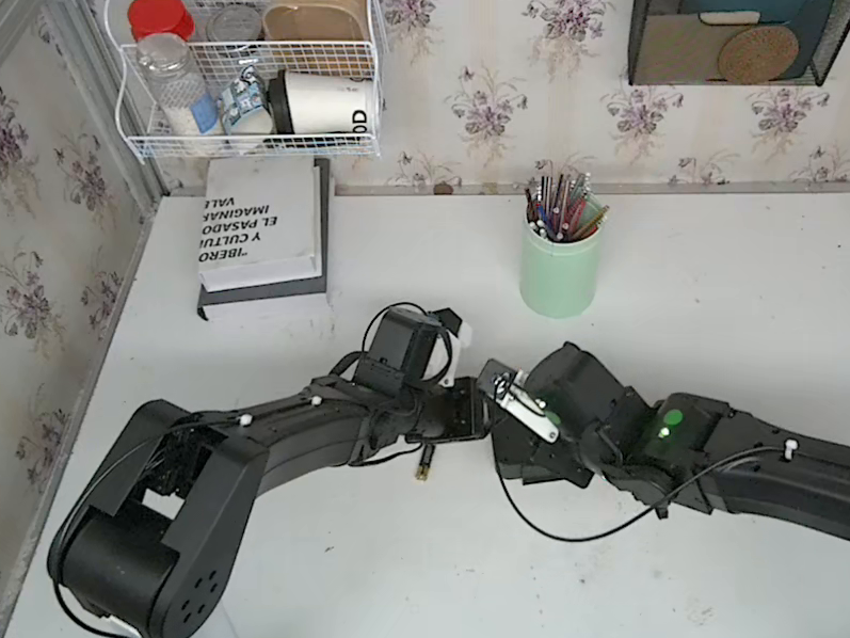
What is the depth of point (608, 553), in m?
0.871
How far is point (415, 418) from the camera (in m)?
0.793
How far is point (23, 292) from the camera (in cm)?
94.7
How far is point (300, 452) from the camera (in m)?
0.578
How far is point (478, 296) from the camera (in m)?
1.095
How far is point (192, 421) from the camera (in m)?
0.520
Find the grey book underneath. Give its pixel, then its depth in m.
(279, 289), 1.083 m
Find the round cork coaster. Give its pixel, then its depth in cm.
(757, 54), 99.2 cm
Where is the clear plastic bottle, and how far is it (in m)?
(172, 75), 0.874 m
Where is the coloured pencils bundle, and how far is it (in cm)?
(560, 208), 101.6 cm
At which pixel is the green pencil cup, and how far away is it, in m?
(561, 277), 1.065 m
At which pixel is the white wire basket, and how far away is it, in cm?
(245, 60), 95.4 cm
